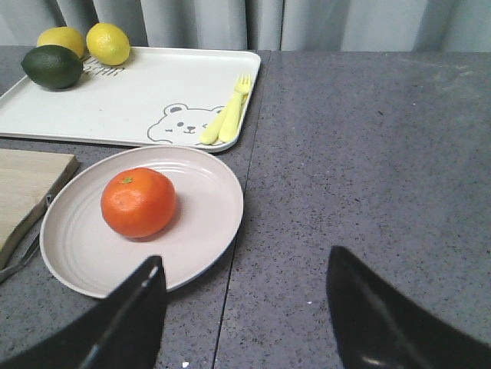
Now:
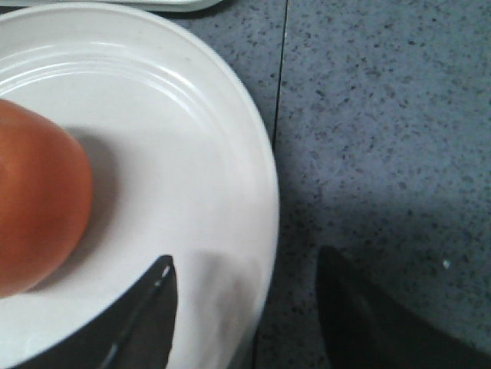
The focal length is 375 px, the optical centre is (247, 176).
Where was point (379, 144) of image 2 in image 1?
[282, 199]
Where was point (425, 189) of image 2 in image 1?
[296, 212]
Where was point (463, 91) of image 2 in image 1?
[313, 184]
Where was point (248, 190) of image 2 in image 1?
[233, 204]
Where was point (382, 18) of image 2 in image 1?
[288, 159]
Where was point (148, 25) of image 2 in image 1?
[200, 155]
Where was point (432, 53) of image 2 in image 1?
[304, 171]
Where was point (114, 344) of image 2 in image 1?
on the gripper
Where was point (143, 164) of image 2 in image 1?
[192, 202]
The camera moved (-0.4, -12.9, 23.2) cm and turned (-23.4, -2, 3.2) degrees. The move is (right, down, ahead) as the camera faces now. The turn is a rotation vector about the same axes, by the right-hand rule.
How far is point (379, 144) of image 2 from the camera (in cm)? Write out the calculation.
Match in image 1: (282, 199)
Lens distortion: small
Corrected for the turn = (282, 199) rotated by (23.4, 2, -3.2) degrees = (295, 38)
Parallax in y = 38 − 144 = -106 px
Pixels from centre = 38 − 176 = -138 px
Depth = (focal length × move down − pixels from centre × move ahead) / parallax = (375 × (-12.9) − (-138) × 23.2) / (-106) = (-4837.5 − (-3201.6)) / (-106) = -1635.9 / (-106) = 15.4 cm
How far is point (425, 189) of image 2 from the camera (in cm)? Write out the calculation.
Match in image 1: (296, 212)
Lens distortion: small
Corrected for the turn = (296, 212) rotated by (23.4, 2, -3.2) degrees = (310, 51)
Parallax in y = 51 − 189 = -138 px
Pixels from centre = 51 − 176 = -125 px
Depth = (focal length × move down − pixels from centre × move ahead) / parallax = (375 × (-12.9) − (-125) × 23.2) / (-138) = (-4837.5 − (-2900)) / (-138) = -1937.5 / (-138) = 14.0 cm
